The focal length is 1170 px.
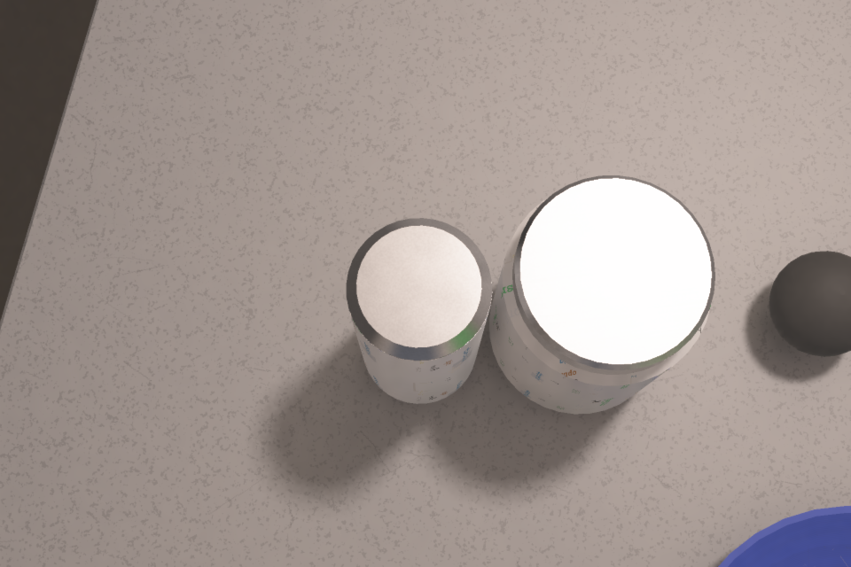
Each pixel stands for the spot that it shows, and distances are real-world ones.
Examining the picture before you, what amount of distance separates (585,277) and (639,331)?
0.03 metres

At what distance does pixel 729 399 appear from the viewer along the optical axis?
0.55 meters

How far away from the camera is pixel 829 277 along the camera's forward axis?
0.51 metres

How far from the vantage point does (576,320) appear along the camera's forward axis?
434 mm

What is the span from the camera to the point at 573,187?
0.45 metres

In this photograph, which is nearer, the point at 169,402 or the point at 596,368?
the point at 596,368

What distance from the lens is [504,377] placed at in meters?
0.55

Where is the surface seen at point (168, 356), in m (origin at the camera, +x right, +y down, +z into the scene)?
(-0.120, 0.034, 0.551)

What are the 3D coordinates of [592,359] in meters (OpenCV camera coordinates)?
(0.061, 0.028, 0.430)

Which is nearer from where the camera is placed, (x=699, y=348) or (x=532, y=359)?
(x=532, y=359)

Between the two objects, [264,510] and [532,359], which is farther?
[264,510]

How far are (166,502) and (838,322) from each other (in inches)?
12.21

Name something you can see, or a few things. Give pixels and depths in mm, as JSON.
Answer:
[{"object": "can", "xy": [418, 307], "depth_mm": 420}, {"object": "jar", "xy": [600, 293], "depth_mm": 436}]

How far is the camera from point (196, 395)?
21.53 inches

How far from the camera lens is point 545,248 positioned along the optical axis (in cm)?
44.0

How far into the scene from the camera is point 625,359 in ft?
1.41

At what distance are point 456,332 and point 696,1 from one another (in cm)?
26.8
